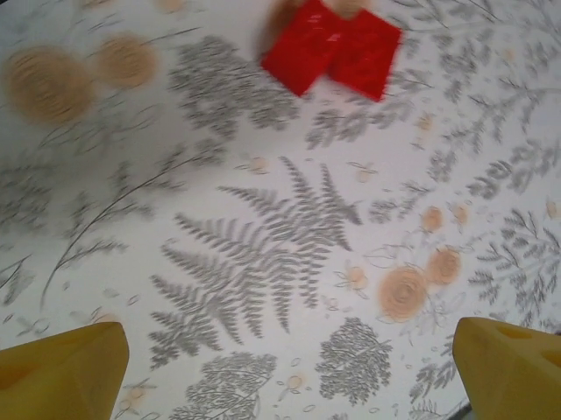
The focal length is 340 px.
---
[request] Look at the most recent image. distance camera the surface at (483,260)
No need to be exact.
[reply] about 27 centimetres
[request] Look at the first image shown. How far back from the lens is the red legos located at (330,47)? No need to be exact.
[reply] about 20 centimetres
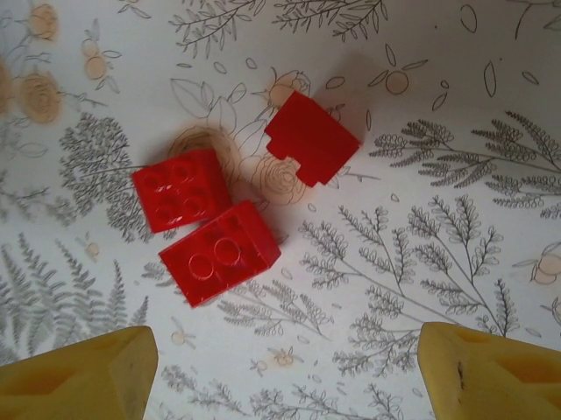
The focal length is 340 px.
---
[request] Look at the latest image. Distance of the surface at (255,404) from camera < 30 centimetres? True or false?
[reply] true
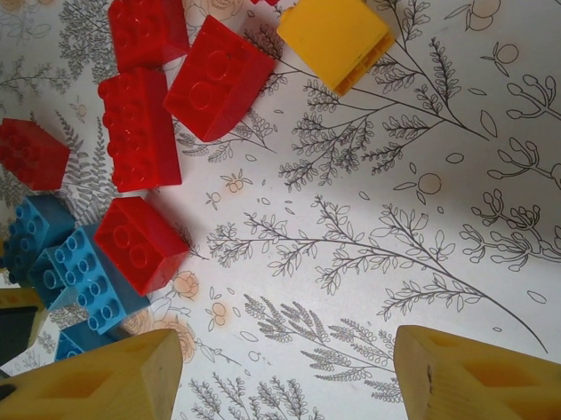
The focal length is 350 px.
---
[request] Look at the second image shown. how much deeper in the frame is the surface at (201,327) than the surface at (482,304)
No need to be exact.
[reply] about 4 centimetres
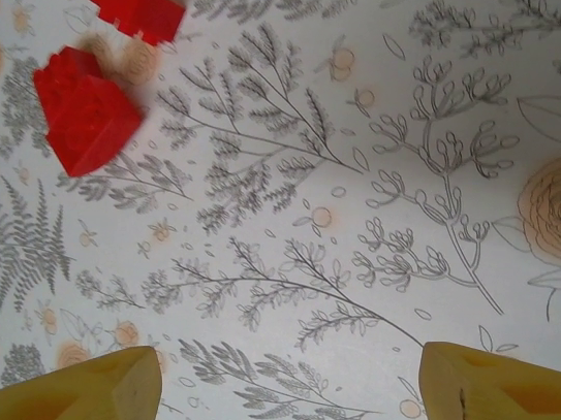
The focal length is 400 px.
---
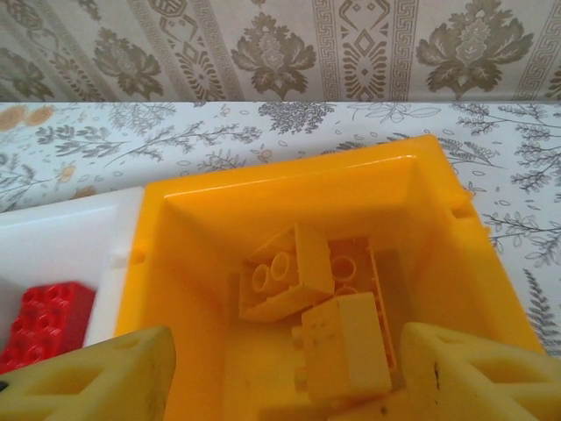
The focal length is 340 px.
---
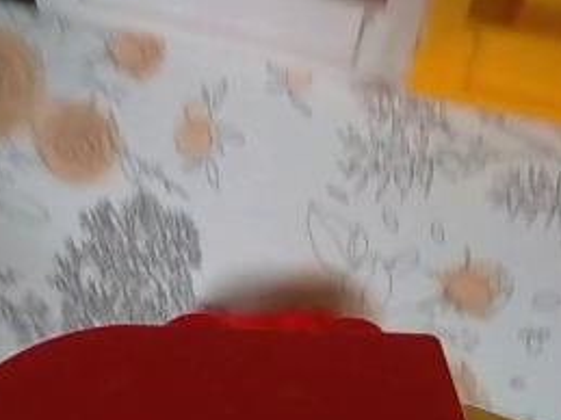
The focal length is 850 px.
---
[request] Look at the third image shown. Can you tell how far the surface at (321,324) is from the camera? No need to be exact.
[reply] about 17 centimetres
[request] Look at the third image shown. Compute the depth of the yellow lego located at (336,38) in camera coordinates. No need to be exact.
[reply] about 14 centimetres
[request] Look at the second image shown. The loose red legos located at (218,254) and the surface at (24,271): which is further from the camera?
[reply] the surface at (24,271)
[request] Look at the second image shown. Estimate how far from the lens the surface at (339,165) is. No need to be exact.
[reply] about 12 centimetres
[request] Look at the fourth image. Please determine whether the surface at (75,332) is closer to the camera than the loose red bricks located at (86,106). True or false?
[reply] false
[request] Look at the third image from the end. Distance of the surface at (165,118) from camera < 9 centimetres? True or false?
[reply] false
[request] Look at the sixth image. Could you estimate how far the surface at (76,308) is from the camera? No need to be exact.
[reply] about 29 centimetres
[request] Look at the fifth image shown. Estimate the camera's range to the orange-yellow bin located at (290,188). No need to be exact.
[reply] about 14 centimetres
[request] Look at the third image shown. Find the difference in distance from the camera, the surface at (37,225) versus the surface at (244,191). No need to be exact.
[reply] about 5 centimetres
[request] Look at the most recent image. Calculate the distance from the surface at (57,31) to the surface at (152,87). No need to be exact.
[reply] about 4 centimetres
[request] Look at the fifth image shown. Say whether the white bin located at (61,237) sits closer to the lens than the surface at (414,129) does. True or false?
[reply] true
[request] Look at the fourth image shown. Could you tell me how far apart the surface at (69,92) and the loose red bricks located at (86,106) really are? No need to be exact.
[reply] about 2 centimetres
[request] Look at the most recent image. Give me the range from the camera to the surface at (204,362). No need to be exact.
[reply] about 8 centimetres
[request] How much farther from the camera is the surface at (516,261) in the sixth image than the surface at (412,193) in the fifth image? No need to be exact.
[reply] 15 centimetres
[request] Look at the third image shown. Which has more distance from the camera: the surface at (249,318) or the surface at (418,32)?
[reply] the surface at (249,318)
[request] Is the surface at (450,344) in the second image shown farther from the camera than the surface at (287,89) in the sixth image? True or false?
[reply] false
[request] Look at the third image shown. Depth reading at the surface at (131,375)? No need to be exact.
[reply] about 7 centimetres
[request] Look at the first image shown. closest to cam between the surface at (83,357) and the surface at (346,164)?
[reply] the surface at (83,357)
